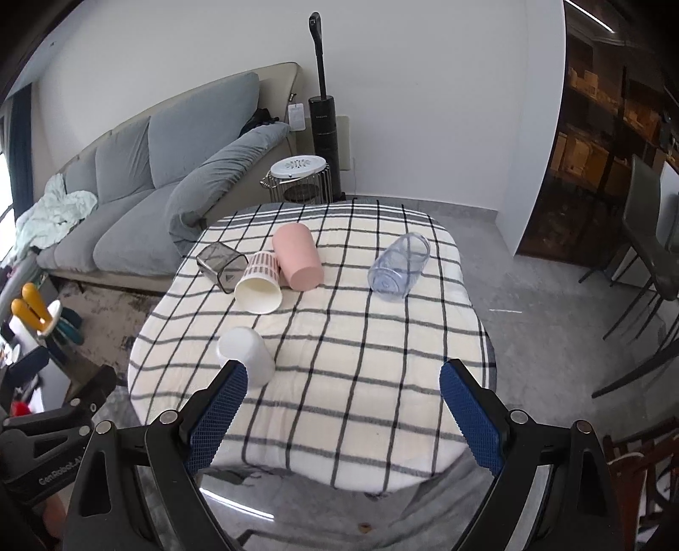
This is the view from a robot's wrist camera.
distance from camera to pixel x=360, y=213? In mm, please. 575 millimetres
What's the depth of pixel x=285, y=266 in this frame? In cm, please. 39.8 centimetres
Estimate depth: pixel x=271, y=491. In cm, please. 56.3 centimetres
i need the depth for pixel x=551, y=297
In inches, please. 38.7 inches
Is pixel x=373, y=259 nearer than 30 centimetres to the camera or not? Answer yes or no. No
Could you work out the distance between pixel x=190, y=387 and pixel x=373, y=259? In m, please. 0.370 metres
